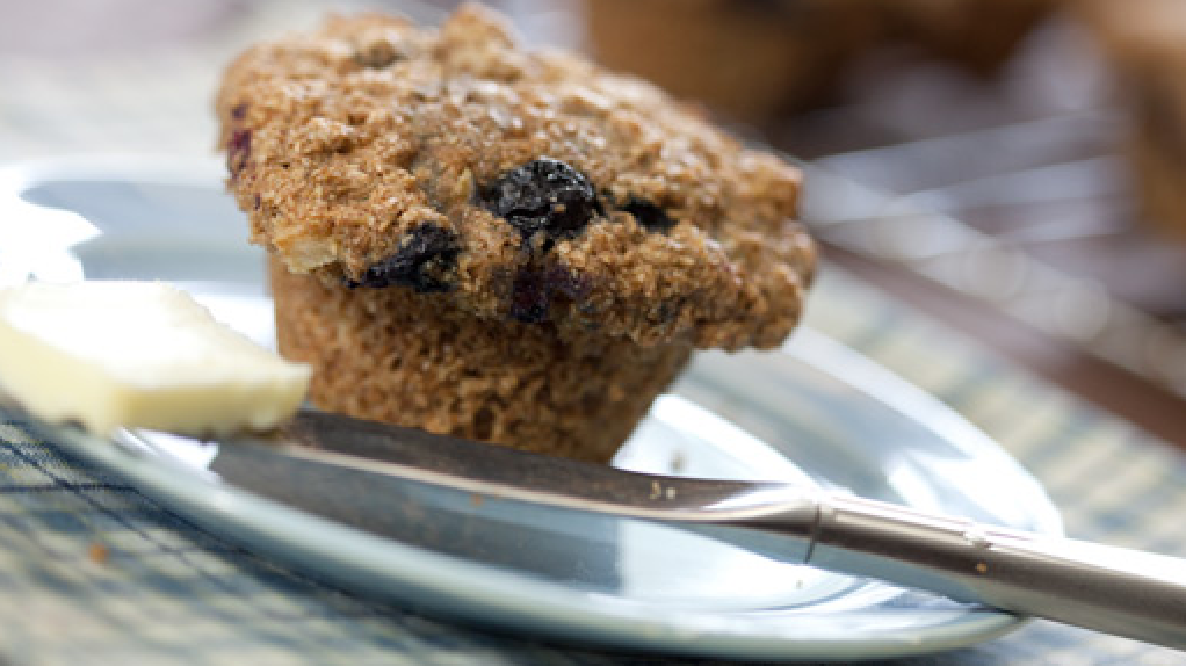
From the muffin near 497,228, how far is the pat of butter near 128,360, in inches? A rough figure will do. 2
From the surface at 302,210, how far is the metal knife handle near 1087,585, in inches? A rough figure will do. 4
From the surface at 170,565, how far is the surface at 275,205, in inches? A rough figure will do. 2
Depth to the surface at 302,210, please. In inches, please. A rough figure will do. 12
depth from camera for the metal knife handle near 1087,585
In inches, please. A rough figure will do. 12
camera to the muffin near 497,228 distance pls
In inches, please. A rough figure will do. 12
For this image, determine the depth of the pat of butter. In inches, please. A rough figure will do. 11
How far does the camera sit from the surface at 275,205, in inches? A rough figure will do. 12
